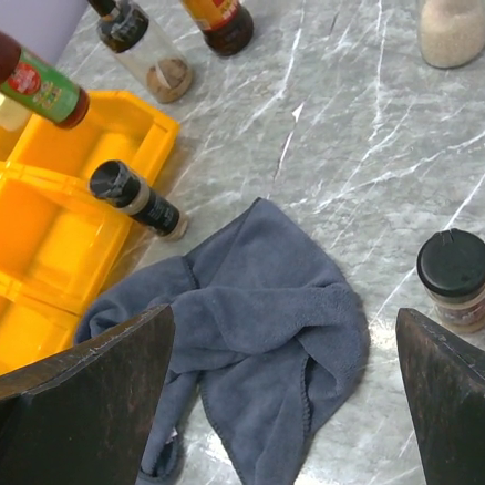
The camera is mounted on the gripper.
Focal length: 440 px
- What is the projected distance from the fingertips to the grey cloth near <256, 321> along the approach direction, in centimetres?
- around 11.8 cm
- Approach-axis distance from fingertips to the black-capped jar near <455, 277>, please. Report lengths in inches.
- around 2.7 in
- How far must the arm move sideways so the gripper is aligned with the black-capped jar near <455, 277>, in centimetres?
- 9.3 cm to the right
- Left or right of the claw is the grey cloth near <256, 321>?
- left
